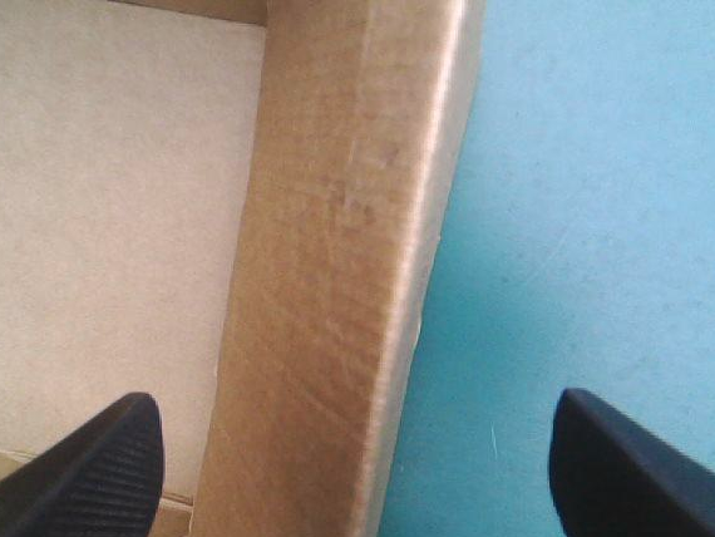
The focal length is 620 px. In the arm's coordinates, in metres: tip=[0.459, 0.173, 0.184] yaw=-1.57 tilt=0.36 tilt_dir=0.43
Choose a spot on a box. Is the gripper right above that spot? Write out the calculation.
Box: pixel (188, 195)
Going straight down, the gripper lands at: (390, 355)
Error right in the image ~ -0.072 m
Error up in the image ~ 0.054 m
Image right, in the arm's axes = (cos(yaw), sin(yaw)) = (cos(-1.57), sin(-1.57)) = (0.001, -1.000)
Image up, in the arm's axes = (-sin(yaw), cos(yaw)) = (1.000, 0.001)
Move = error right * image right + error up * image up = -0.072 * (0.001, -1.000) + 0.054 * (1.000, 0.001) = (0.054, 0.072) m
Goal = tip + move = (0.459, 0.173) + (0.054, 0.072) = (0.513, 0.245) m
Length of the move = sqrt(0.054**2 + 0.072**2) = 0.090 m
Lined up (within 0.02 m)? 0.090 >= 0.02, so no
